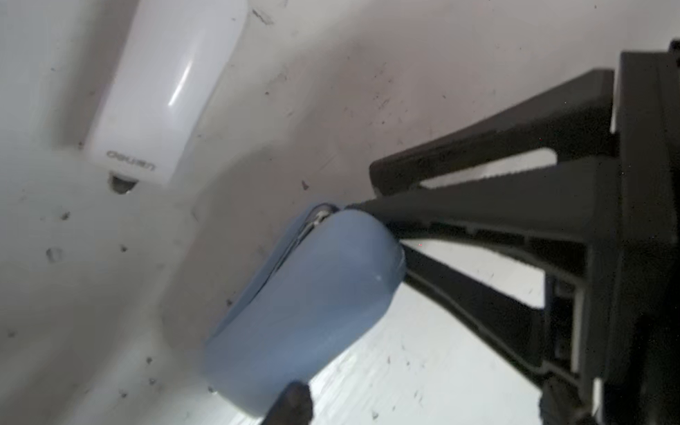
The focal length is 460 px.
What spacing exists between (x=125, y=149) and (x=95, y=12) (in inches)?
1.94

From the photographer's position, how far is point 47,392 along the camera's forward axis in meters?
0.140

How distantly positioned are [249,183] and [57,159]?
5.0cm

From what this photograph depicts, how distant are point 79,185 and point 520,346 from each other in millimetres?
126

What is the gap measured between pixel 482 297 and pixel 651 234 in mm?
60

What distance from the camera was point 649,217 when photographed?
77mm

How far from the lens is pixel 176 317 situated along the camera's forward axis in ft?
0.500

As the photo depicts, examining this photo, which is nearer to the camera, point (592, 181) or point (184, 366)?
point (592, 181)

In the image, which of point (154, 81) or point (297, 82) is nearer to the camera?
point (154, 81)

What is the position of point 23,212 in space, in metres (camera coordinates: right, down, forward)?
(-0.079, -0.002, 0.139)

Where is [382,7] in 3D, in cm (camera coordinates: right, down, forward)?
(1.8, -8.0, 18.6)

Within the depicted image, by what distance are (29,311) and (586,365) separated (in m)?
0.136

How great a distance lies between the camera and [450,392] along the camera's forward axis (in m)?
0.192

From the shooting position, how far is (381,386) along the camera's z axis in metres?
0.179

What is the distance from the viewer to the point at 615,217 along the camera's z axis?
0.081m

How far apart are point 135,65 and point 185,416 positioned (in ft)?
0.303

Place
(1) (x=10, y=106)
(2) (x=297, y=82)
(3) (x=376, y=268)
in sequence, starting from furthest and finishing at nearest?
1. (2) (x=297, y=82)
2. (1) (x=10, y=106)
3. (3) (x=376, y=268)

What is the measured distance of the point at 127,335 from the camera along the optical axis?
147 mm

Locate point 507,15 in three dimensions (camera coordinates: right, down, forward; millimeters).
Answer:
(85, -93, 216)

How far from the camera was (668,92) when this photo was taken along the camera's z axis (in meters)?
0.097

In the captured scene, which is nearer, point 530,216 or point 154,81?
point 530,216

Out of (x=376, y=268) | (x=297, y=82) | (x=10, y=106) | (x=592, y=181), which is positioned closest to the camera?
(x=592, y=181)

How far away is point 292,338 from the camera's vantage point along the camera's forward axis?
12.4 cm
